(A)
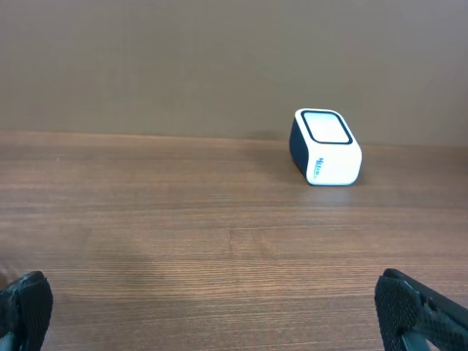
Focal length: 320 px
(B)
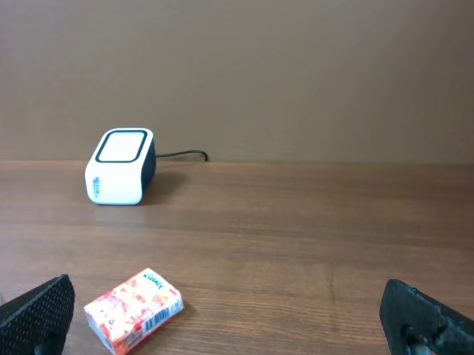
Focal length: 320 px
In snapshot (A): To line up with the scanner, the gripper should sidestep right.
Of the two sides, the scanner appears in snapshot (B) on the left.
